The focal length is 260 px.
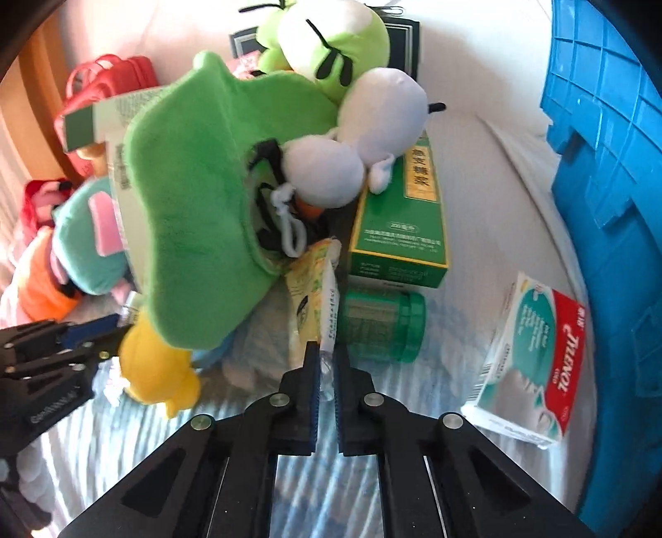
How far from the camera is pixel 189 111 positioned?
0.07 metres

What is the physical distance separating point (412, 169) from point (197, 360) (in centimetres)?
18.8

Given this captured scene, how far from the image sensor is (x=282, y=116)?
139mm

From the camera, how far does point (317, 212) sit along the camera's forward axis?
5.93 inches

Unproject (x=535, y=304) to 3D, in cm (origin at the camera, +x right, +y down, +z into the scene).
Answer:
(13.7, 1.5, 12.6)

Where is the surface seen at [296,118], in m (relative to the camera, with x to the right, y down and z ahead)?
(-0.020, -0.108, 0.144)

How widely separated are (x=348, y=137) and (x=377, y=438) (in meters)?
0.16

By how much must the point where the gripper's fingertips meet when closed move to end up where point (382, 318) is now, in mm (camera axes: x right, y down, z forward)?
(26, -19, -10)

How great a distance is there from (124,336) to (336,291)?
130 mm

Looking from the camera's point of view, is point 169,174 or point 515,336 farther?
point 515,336

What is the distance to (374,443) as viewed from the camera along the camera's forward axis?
2.50 inches

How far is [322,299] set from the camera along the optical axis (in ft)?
0.38

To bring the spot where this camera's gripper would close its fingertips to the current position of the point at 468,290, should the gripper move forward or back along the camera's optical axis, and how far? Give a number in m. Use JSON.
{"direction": "forward", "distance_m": 0.032}

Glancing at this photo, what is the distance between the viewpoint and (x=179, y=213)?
0.08 metres

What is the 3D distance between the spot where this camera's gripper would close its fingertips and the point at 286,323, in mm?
42

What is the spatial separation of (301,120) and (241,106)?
0.04 m

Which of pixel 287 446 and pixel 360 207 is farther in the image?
pixel 360 207

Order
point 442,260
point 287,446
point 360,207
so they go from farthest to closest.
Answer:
point 360,207, point 442,260, point 287,446

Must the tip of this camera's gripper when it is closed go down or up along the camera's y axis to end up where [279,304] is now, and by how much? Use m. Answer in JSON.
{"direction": "up", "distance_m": 0.022}

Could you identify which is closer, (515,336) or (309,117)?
(515,336)

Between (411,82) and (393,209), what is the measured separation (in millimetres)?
92

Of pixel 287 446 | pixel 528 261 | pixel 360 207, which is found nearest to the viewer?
pixel 287 446

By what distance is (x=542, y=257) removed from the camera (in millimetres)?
170

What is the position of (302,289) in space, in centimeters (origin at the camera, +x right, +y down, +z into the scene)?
(-1.3, 0.4, 13.6)

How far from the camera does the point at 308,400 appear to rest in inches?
3.06

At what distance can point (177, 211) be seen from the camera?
7.8cm

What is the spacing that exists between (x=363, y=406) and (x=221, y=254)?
3.28 inches
